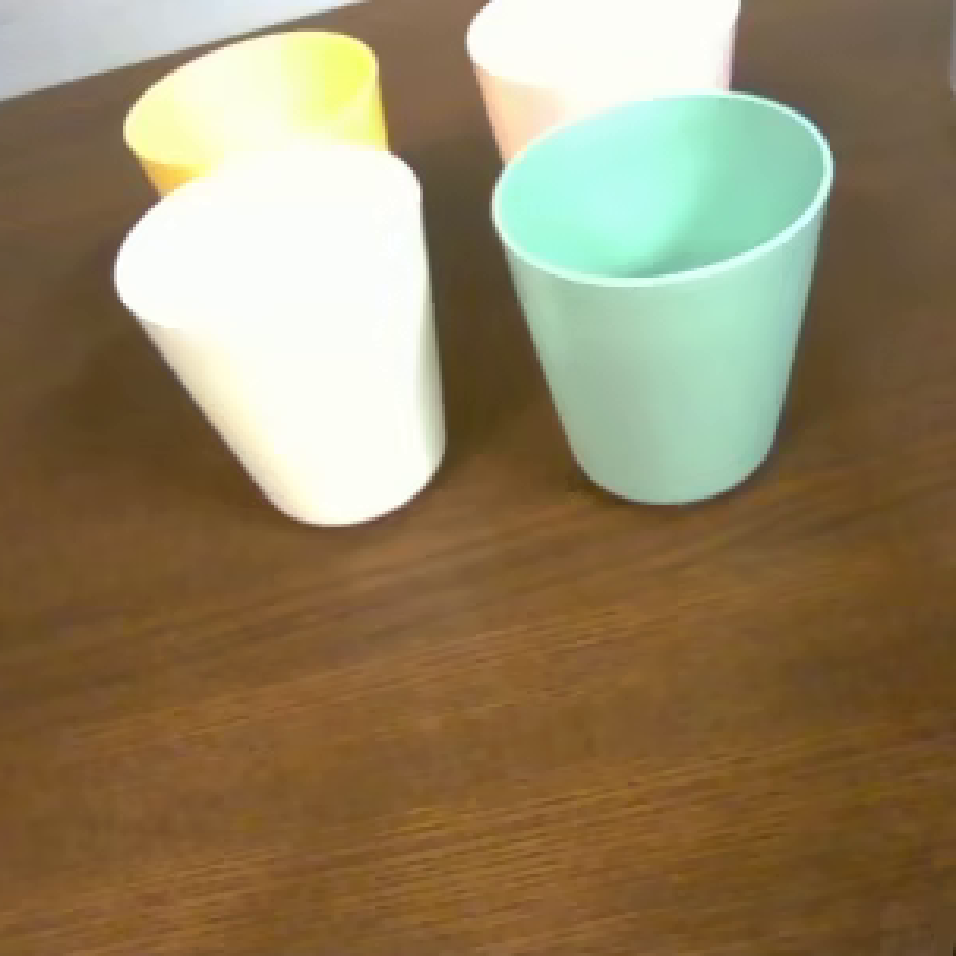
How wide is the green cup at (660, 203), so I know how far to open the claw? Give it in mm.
Maybe 65 mm.
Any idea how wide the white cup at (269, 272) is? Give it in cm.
About 6.7 cm.
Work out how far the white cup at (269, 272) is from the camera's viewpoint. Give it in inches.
That's 11.1 in.
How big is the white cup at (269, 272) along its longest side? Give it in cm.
That's around 9.8 cm.
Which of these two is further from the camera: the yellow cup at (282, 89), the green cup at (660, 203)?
The yellow cup is further away.
